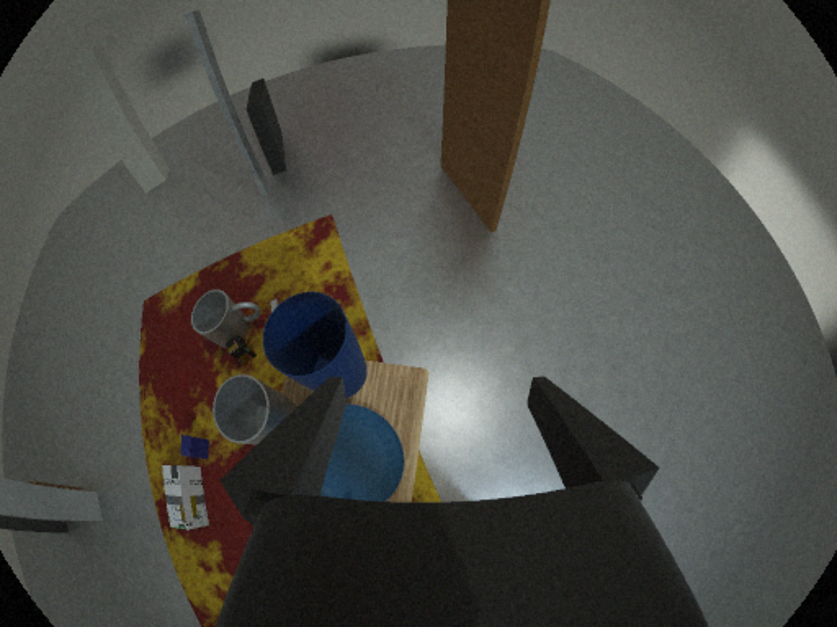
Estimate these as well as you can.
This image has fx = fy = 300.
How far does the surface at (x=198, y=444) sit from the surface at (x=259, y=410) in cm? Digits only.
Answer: 13
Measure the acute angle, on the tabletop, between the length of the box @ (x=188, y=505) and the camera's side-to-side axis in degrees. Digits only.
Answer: 77
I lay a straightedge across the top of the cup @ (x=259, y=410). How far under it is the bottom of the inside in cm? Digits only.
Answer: 10
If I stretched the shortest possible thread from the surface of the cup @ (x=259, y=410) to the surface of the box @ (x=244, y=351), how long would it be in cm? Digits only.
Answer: 7
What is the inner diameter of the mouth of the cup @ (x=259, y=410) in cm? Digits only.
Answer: 8
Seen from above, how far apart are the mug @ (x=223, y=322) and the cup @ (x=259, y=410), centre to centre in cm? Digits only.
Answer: 19
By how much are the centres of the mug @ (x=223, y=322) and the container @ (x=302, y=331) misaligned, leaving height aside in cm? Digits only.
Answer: 23
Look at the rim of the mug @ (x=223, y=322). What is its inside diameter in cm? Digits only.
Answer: 7
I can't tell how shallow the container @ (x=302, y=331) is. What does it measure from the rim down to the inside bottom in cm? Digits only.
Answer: 15
